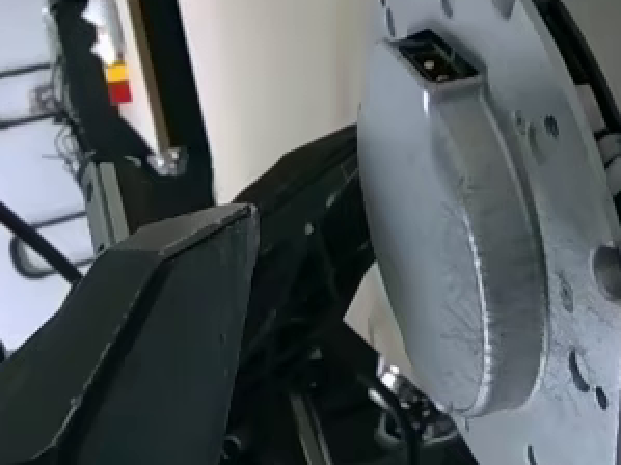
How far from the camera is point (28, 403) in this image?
0.214ft

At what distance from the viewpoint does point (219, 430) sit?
0.093 meters

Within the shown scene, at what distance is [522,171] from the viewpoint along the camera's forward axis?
0.091m

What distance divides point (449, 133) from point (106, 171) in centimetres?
13.8

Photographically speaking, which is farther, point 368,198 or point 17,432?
point 368,198

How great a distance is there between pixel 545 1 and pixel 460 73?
0.054 feet

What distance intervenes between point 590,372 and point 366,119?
0.174 ft

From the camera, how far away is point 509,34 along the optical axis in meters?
0.087

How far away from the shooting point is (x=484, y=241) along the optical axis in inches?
3.63

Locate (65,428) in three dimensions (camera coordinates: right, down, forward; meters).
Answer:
(-0.017, 0.014, 0.062)

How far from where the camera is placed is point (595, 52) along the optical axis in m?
0.080

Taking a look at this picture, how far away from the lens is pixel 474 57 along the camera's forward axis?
0.320ft

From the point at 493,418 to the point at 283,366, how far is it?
61 mm

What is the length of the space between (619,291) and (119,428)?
4.7 cm

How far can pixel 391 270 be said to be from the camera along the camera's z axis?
5.27 inches

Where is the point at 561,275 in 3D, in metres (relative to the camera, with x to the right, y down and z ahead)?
(0.028, 0.005, 0.090)

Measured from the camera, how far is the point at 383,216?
0.128 m

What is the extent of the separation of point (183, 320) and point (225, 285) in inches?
0.65

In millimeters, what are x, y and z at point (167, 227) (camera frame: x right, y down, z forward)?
(-15, -1, 93)
